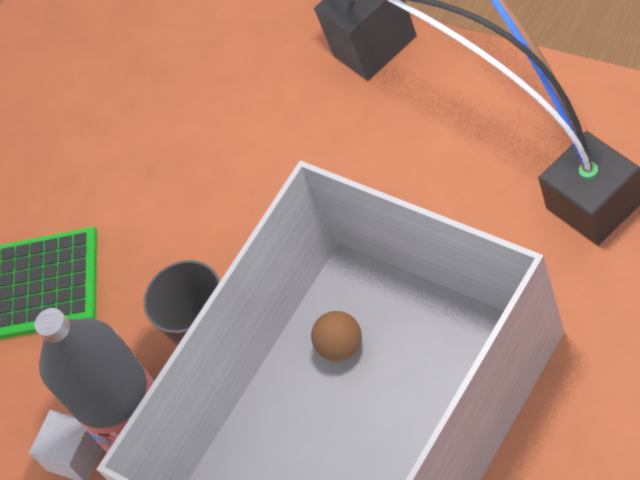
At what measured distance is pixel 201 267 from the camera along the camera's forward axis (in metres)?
1.803

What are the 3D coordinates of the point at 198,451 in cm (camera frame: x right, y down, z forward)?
(-13.4, 23.4, 178.1)

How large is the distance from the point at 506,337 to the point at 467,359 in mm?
163

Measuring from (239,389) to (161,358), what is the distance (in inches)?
4.67

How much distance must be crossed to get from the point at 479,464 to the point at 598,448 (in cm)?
12.6

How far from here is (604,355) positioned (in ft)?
5.693

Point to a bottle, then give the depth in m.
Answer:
(91,373), 1.593 m

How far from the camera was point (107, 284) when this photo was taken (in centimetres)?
195.0

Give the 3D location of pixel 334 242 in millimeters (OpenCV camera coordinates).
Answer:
(17, 3, 1881)

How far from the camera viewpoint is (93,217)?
200.7 centimetres

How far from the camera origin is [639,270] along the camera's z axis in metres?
1.776

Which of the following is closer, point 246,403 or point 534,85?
point 246,403

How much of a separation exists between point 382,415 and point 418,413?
0.040 metres

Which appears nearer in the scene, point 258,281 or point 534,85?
point 258,281

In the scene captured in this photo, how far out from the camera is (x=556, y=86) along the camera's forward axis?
1.674m

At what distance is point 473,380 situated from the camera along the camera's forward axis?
62.13 inches

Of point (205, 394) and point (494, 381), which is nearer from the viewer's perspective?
point (494, 381)

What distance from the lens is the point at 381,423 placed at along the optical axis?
1.759 metres
